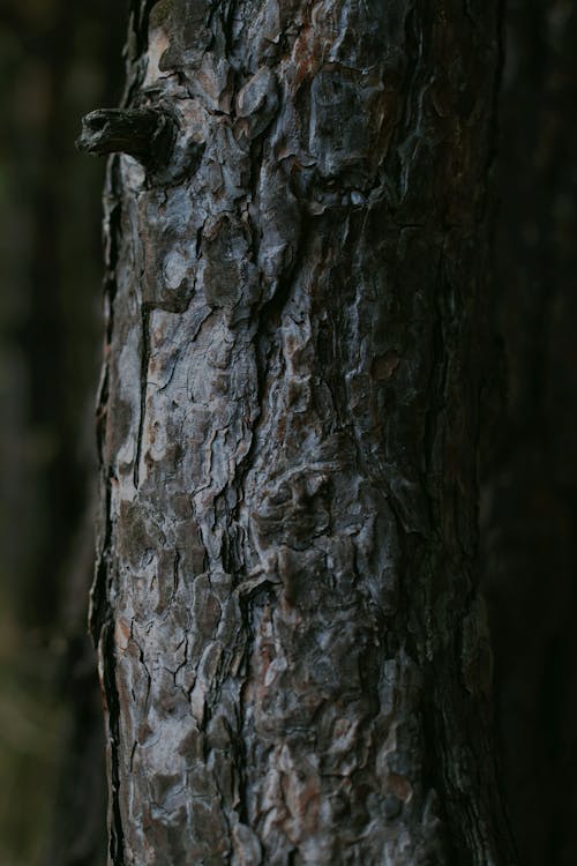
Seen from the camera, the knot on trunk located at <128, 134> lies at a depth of 37.6 inches.
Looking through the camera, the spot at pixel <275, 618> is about 37.9 inches away.
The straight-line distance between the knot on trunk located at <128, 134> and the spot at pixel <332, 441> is 9.5 inches.
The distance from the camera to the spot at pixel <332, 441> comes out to 38.2 inches.
